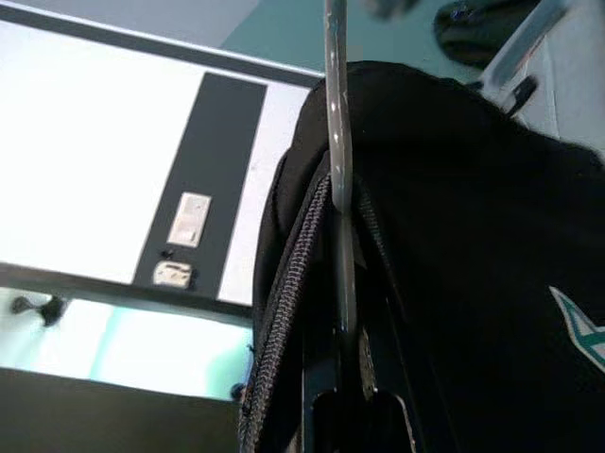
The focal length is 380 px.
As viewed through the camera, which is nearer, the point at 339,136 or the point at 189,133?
the point at 339,136

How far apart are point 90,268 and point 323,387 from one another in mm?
1031

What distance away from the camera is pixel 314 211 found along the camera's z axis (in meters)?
0.084

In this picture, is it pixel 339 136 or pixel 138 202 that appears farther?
pixel 138 202

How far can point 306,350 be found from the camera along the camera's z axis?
70mm

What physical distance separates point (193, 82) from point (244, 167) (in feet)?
1.156

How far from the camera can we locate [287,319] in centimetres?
7.5

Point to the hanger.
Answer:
[337, 142]

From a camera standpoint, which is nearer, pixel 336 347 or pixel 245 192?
pixel 336 347

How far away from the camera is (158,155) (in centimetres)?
109.3

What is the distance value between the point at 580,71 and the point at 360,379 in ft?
3.040

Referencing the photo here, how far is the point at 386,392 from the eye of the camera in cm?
6.4

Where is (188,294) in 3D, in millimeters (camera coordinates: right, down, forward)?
(-273, 180, 936)

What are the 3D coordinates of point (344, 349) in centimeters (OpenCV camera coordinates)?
(0.8, 2.4, 7.3)

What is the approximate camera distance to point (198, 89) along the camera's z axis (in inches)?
47.38

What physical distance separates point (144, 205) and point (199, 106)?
1.190 feet

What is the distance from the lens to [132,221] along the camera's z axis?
1005 millimetres

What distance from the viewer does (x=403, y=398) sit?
2.49 inches
